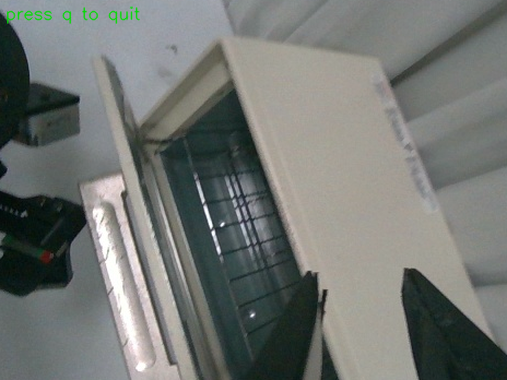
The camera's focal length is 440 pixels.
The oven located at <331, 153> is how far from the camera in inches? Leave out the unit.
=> 13.4
